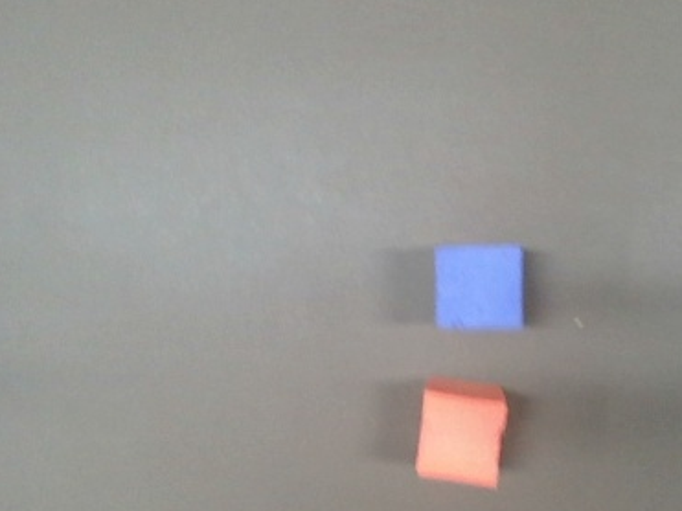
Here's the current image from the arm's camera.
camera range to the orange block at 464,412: 53.1cm
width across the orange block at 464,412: 6.0cm
